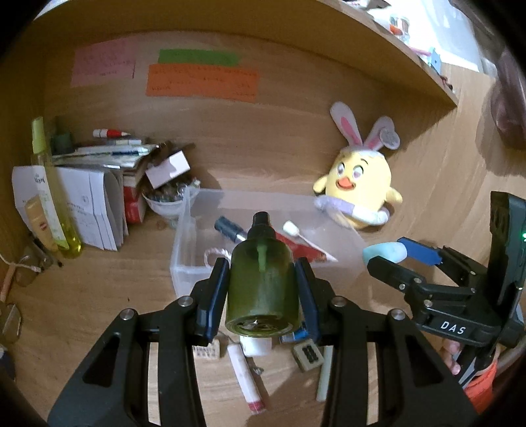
depth of the green bottle at [263, 304]
In millimetres, please. No need to be exact.

87

I'm curious how wide the green bottle at [263, 304] is. In millimetres, please. No need to be exact.

34

i need the depth for the white tube at [238, 361]
In millimetres, please. No need to be exact.

163

